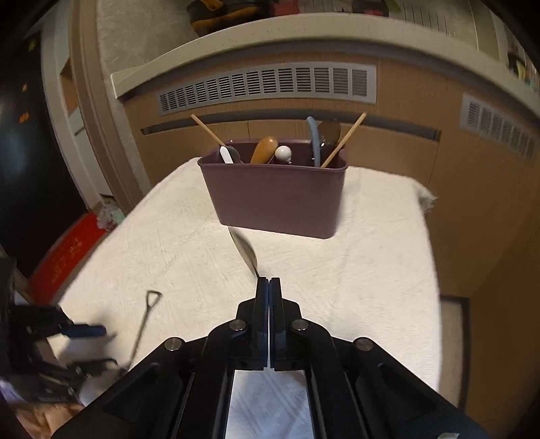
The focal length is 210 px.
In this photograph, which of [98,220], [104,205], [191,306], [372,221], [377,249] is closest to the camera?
[191,306]

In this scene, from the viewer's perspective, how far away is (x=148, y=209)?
1.233 ft

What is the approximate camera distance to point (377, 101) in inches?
12.02

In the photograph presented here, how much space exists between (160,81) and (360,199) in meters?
0.614

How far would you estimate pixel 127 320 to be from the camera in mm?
200

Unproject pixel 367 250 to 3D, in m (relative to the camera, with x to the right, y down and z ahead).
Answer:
(0.127, 0.027, 0.247)

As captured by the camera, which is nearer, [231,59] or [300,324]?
[300,324]

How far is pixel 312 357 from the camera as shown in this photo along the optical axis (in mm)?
57

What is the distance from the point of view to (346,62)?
278mm

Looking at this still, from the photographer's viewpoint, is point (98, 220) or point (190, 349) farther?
point (98, 220)

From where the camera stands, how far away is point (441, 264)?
1.539 ft

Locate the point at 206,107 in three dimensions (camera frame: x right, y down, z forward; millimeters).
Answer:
(-161, -312, 452)

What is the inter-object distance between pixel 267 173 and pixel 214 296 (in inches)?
5.98

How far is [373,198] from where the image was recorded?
12.85 inches

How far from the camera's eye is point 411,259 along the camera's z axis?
0.734 feet

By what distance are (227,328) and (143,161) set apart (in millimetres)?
833

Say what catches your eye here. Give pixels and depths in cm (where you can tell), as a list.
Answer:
- dark handle (244, 248)
- maroon utensil holder (277, 199): 25.1 cm
- small metal shovel-shaped spoon (140, 332): 18.9 cm

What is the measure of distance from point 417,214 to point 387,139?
0.172 meters
